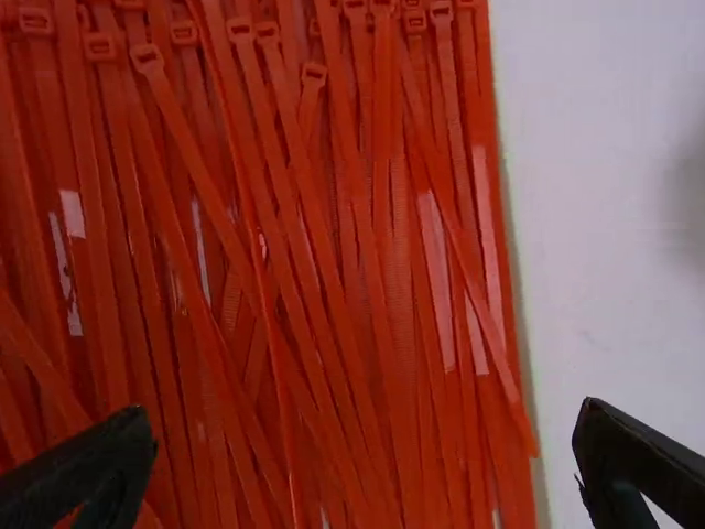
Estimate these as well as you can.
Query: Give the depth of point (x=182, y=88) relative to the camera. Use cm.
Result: 15.1 cm.
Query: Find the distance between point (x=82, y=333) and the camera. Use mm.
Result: 144 mm.
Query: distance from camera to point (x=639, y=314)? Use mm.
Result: 211 mm.
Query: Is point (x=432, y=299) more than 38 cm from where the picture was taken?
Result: Nope.
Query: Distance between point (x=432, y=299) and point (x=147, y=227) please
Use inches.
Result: 4.4 in.
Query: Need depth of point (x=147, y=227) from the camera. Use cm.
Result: 14.7 cm.
